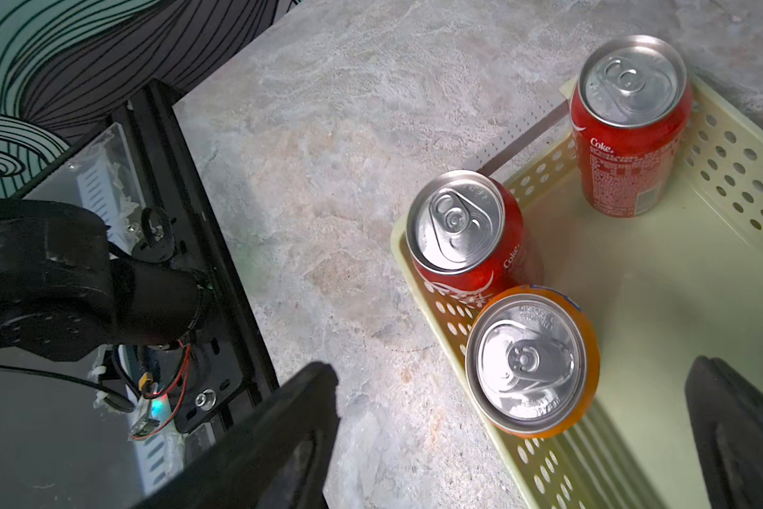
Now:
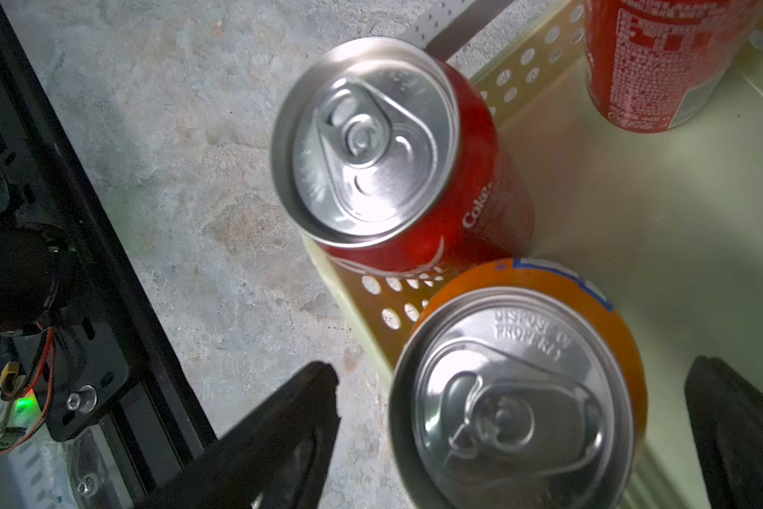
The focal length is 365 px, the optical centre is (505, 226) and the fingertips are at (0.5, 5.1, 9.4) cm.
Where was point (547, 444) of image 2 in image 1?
[546, 369]
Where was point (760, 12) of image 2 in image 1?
[670, 157]
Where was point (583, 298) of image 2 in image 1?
[566, 303]
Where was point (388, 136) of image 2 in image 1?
[468, 219]
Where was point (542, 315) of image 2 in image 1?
[544, 309]
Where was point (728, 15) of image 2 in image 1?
[646, 160]
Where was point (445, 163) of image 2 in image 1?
[497, 234]
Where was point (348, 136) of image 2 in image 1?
[447, 218]
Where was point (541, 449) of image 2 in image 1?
[543, 372]
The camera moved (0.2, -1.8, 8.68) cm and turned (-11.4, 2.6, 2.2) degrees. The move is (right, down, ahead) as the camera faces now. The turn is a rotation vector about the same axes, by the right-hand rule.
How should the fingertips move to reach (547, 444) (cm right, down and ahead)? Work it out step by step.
Same point in image 1: (546, 369)
Lens distortion: small
Without the rotation = (546, 369) rotated by (11.4, -2.6, -2.2) degrees = (531, 289)
Shift in y = 289 - 444 = -155 px
Pixels from centre = 289 - 226 = 63 px
Depth = (focal length * move down - pixels from centre * move ahead) / shift = (365 * (-1.8) - 63 * 8.68) / (-155) = (-657 - 546.84) / (-155) = -1203.84 / (-155) = 7.8 cm
Right of the camera ≈ 0.9 cm
Down from the camera ≈ 4.3 cm
Offset = (right, down, depth) - fingertips = (0.9, 4.3, 7.8) - (0.5, 5.1, 9.4) = (0.4, -0.8, -1.6) cm
Would the fingertips close on that exact spot? maybe
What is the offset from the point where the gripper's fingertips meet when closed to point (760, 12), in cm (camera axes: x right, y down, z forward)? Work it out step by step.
Same point in image 1: (670, 157)
Lens distortion: small
Without the rotation = (670, 157) rotated by (11.4, -2.6, -2.2) degrees = (656, 74)
Shift in x = 656 - 760 = -104 px
Pixels from centre = 656 - 505 = 151 px
Depth = (focal length * move right - pixels from centre * move ahead) / shift = (365 * 0.2 - 151 * 8.68) / (-104) = (73 - 1310.68) / (-104) = -1237.68 / (-104) = 11.9 cm
Right of the camera ≈ 8.3 cm
Down from the camera ≈ -6.5 cm
Offset = (right, down, depth) - fingertips = (8.3, -6.5, 11.9) - (0.5, 5.1, 9.4) = (7.8, -11.6, 2.5) cm
Would the fingertips close on that exact spot? no
